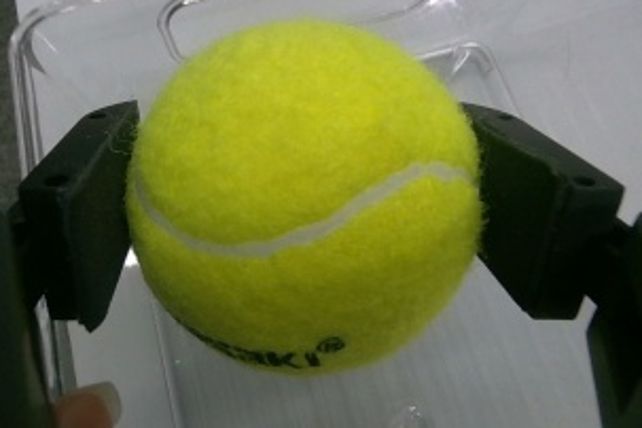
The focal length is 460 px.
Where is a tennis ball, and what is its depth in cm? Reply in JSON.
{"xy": [304, 200], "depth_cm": 5.6}
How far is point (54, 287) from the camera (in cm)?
7.8
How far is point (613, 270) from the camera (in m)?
0.073
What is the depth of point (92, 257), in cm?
7.9
